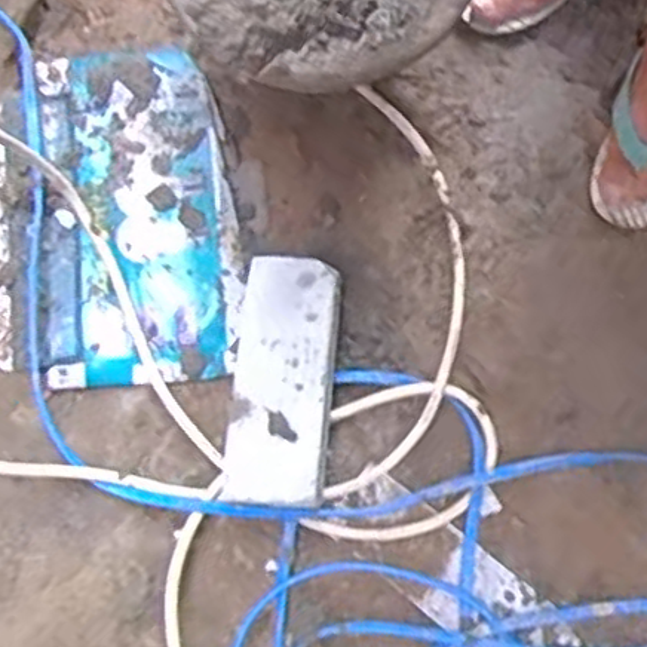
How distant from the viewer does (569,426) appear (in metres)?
0.760

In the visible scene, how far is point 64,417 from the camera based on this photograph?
77.7 centimetres

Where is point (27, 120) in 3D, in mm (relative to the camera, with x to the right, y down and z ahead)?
(-268, -184, 816)

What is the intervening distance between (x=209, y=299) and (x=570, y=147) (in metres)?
0.357

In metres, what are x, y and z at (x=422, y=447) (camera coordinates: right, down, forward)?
(0.085, 0.106, 0.774)

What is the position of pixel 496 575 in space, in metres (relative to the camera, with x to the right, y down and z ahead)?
(0.144, 0.209, 0.753)

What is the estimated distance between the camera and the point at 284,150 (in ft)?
2.734

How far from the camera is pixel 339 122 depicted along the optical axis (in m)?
0.838

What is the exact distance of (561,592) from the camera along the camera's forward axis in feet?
2.434

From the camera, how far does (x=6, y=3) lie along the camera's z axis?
841 millimetres

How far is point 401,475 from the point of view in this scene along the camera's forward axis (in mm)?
775

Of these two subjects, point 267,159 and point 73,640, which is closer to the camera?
point 73,640

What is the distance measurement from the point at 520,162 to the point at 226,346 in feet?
1.038

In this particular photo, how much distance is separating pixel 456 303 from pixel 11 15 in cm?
49.5

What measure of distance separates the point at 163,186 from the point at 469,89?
297 millimetres

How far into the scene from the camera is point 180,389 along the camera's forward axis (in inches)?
31.02

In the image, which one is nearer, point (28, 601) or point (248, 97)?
point (28, 601)

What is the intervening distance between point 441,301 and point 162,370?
0.253 meters

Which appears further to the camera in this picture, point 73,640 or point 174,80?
point 174,80

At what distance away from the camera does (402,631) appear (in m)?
0.735

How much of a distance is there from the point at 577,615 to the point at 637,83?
1.464 ft
